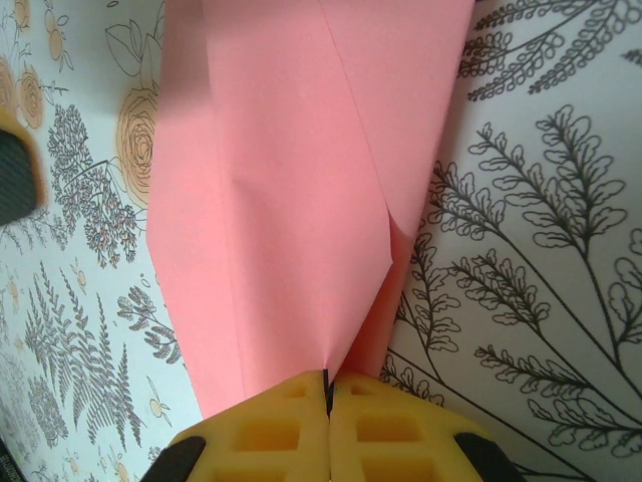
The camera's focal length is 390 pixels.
* **TCP approach distance the salmon-pink paper sheet at pixel (302, 109):** 0.018 meters.
* **Wrist camera up/down from the tool axis toward the salmon-pink paper sheet at pixel (302, 109):** Up.
